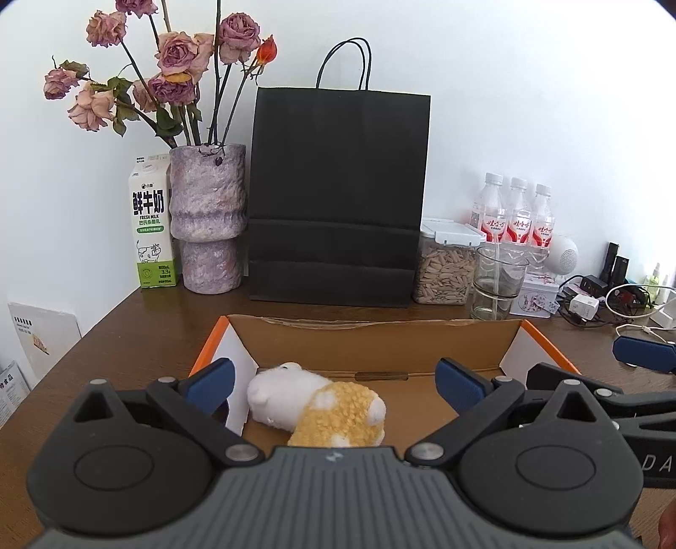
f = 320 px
Along the viewing direction, how far away is the plain white wall at pixel <507, 105>? Tell me briefly.
Roughly 47.4 cm.

Work out how far the plain white wall at pixel <507, 105> is from the spot at <465, 124>. Tell me briefly.
Around 10.7 cm.

is the camera less than 88 cm away from the spot at <204, 127>
Answer yes or no.
Yes

Determine whether the spot at <367, 397> is positioned at a distance of less than 10 cm from the camera. Answer yes or no.
No

So how far away from us is the spot at <292, 62> in this picture? Answer in a sentence.
It's about 45.4 cm away.

what is distance of the spot at <181, 102> to the camera
Tell me briefly.
Roughly 33.3 cm.

